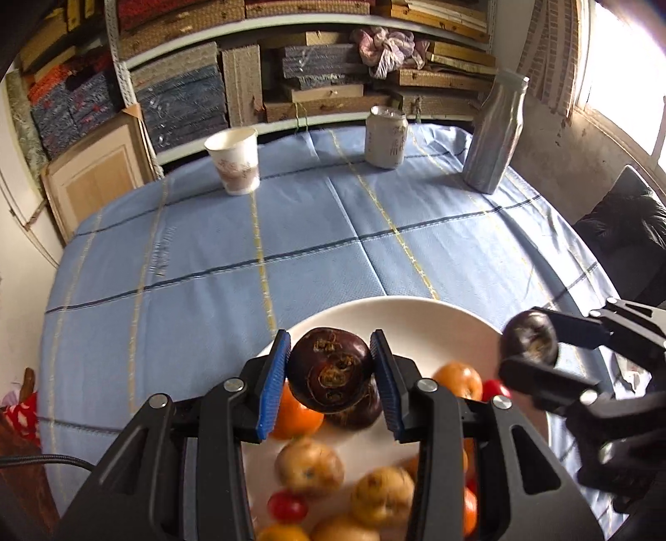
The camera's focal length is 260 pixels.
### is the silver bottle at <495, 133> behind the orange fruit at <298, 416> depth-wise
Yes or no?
yes

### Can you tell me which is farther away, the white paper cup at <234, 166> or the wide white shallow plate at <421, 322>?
Between the white paper cup at <234, 166> and the wide white shallow plate at <421, 322>, the one lying at greater depth is the white paper cup.

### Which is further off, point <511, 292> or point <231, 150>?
Of point <511, 292> and point <231, 150>, the one farther from the camera is point <231, 150>.

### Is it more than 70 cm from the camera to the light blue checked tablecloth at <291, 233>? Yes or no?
no

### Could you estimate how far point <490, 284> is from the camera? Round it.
Relative to the camera, point <490, 284> sits at a depth of 25 cm.

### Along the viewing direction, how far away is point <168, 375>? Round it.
The z-distance from the camera to point <168, 375> is 19 cm.

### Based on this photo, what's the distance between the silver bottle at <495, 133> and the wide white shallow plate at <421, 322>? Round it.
The silver bottle at <495, 133> and the wide white shallow plate at <421, 322> are 31 cm apart.

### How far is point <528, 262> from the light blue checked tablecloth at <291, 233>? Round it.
The Euclidean distance from point <528, 262> to the light blue checked tablecloth at <291, 233> measures 31 cm.

